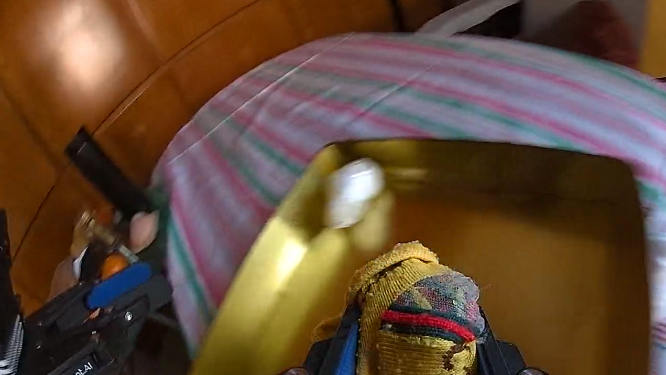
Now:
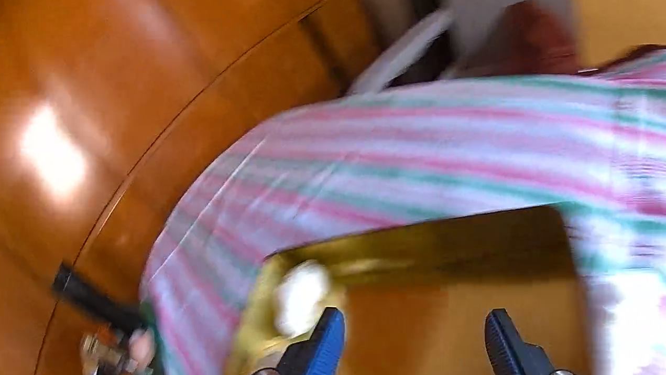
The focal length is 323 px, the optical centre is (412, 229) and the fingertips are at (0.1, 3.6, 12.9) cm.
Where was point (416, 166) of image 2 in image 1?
[481, 104]
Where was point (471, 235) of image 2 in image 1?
[533, 170]
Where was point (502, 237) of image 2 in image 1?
[562, 180]
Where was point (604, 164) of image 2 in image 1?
[657, 153]
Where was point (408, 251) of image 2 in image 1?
[466, 171]
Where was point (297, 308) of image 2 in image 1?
[349, 201]
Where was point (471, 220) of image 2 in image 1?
[540, 153]
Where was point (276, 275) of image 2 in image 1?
[327, 166]
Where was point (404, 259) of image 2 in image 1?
[460, 178]
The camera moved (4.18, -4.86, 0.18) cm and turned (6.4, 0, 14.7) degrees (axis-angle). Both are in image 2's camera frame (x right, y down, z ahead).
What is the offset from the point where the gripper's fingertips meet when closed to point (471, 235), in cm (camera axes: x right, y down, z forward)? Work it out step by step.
Same point in image 1: (533, 170)
Lens distortion: too large to triangulate
Estimated depth: about 23.9 cm
Right of the camera = (x - centre x) * depth / focal length = (471 - 412) * 23.9 / 323 = 4.4 cm
Down from the camera = (y - centre y) * depth / focal length = (235 - 229) * 23.9 / 323 = 0.4 cm
From the fingertips = (right, down, depth) - fingertips = (4.4, 0.4, 23.9) - (0.1, 3.6, 12.9) = (4.3, -3.2, 11.0) cm
Between the fingers? no
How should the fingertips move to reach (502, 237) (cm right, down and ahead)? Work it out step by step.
Same point in image 1: (562, 180)
Lens distortion: too large to triangulate
Estimated depth: about 23.3 cm
Right of the camera: about 6.7 cm
Down from the camera: about 0.6 cm
From the fingertips = (right, down, depth) - fingertips = (6.7, 0.6, 23.3) - (0.1, 3.6, 12.9) = (6.6, -3.0, 10.4) cm
Between the fingers? no
